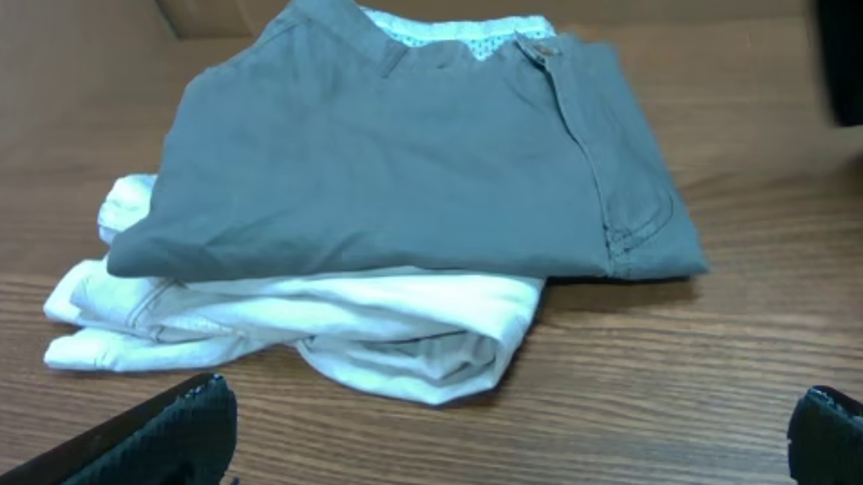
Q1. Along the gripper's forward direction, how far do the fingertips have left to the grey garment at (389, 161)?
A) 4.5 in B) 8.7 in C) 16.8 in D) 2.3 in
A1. B

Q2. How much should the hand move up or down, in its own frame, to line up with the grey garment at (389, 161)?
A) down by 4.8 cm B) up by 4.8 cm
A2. A

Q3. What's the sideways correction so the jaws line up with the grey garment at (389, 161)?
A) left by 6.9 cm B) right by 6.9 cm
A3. A

